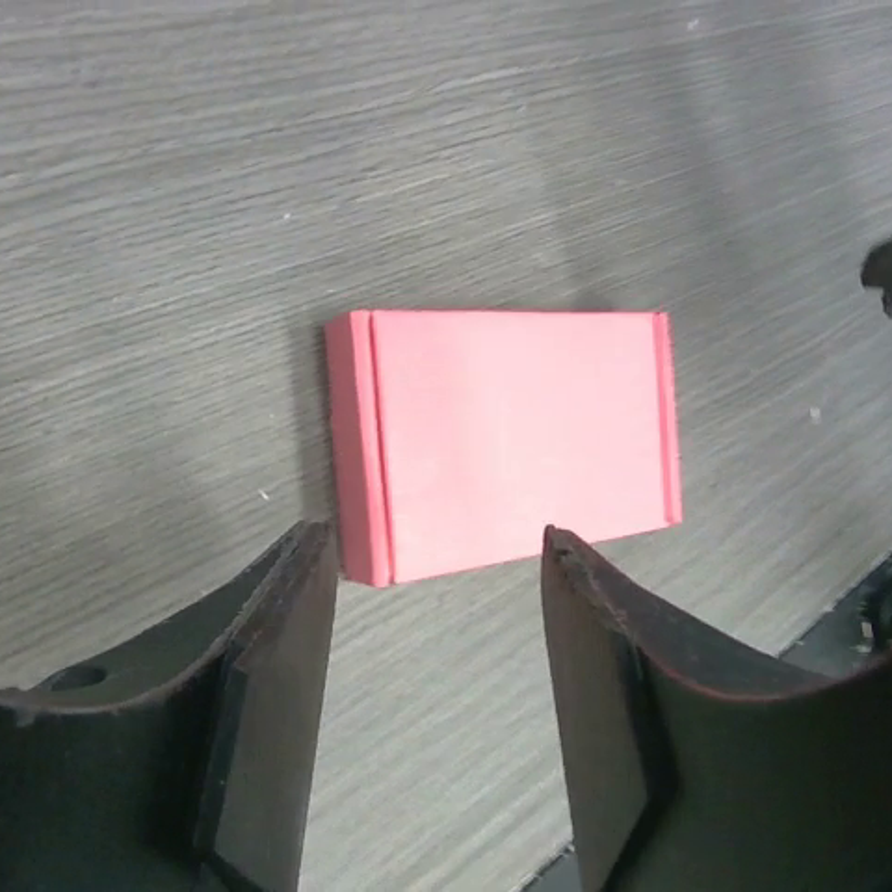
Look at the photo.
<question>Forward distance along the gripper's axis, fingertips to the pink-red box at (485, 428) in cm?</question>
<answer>7.2 centimetres</answer>
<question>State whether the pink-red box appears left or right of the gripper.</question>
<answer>right</answer>
